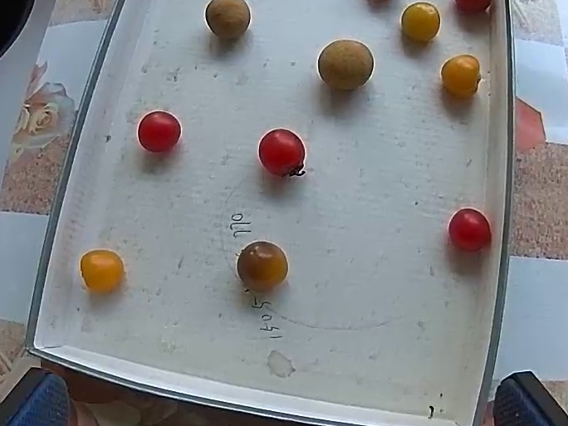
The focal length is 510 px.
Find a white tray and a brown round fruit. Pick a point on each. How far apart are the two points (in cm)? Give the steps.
White tray: pixel (381, 326), depth ~ 23.6 cm
Brown round fruit: pixel (345, 64), depth ~ 24.0 cm
Offset in the image plane ~ 12.7 cm
Depth offset = 24.0 - 23.6 = 0.4 cm
Total distance = sqrt(offset in the image plane**2 + depth offset**2) = sqrt(12.7**2 + 0.4**2) = 12.7 cm
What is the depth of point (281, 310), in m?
0.242
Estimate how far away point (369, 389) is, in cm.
23.1
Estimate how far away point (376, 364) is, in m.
0.233
